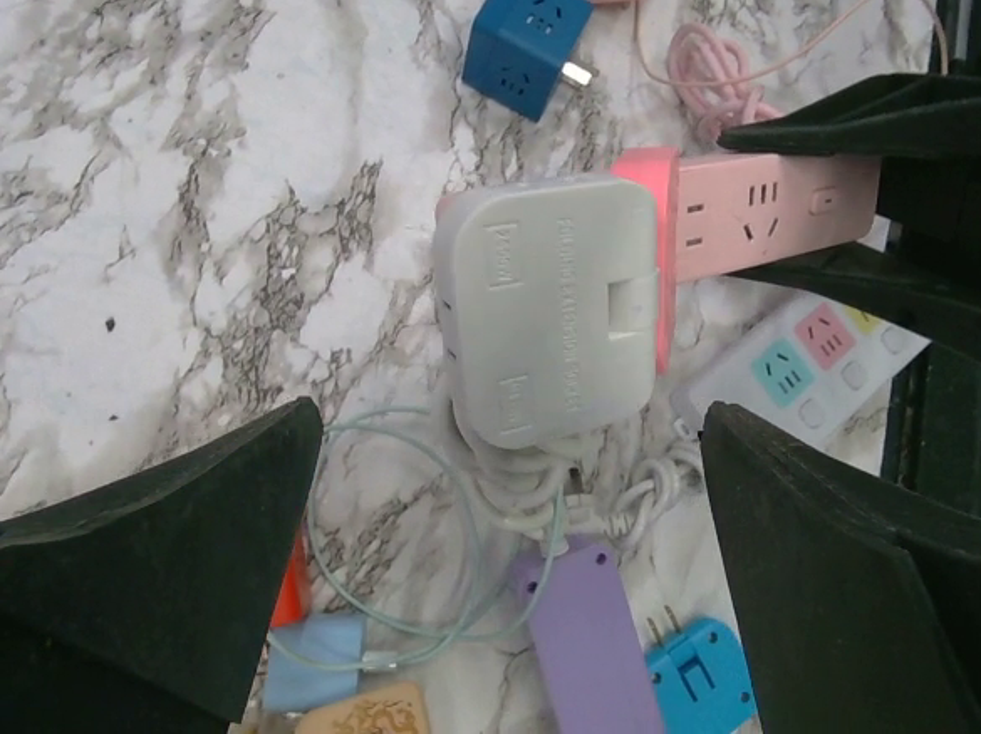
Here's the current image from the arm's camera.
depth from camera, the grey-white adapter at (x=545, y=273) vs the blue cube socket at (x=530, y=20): closer
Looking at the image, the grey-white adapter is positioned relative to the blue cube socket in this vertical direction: down.
